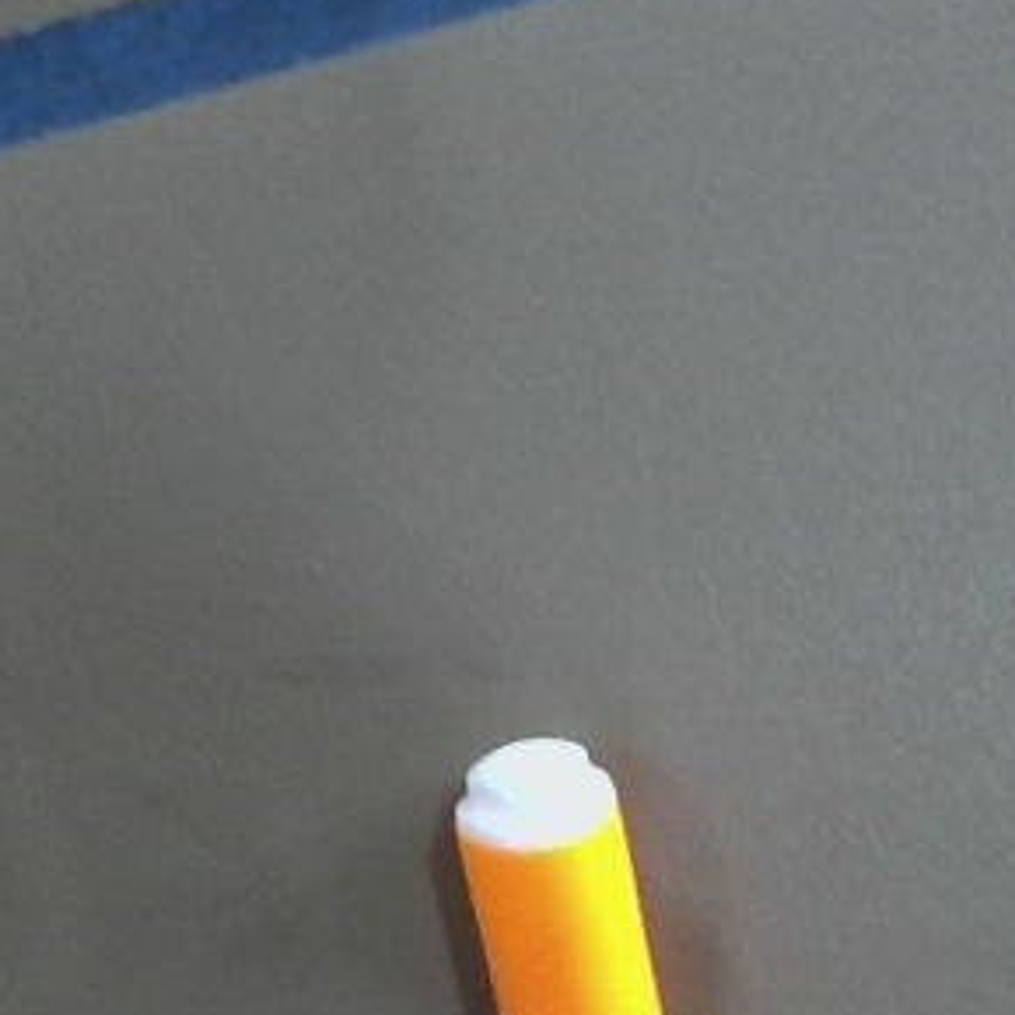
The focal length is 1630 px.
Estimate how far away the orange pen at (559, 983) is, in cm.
16.2
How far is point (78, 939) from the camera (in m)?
0.16
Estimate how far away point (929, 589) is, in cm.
16.9
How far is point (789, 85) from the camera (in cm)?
16.3
